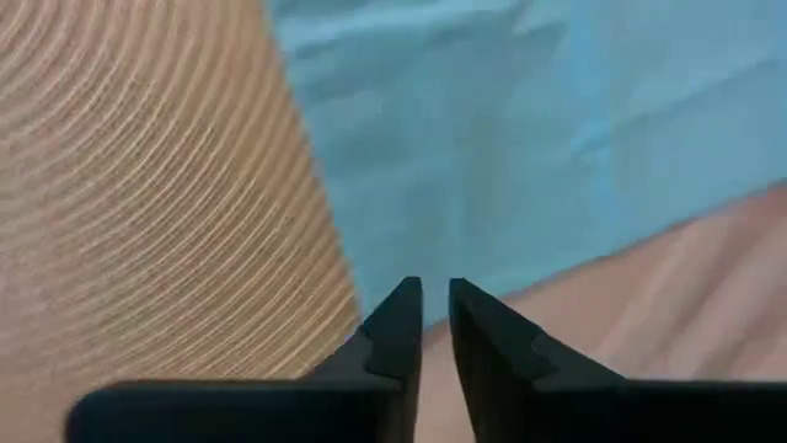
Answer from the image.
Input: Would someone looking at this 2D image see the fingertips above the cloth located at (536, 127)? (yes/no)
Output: no
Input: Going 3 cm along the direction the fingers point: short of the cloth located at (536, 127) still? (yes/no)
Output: yes
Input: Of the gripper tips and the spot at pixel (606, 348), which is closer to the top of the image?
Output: the gripper tips
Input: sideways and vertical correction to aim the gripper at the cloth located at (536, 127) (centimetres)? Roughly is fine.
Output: right by 5 cm and up by 4 cm
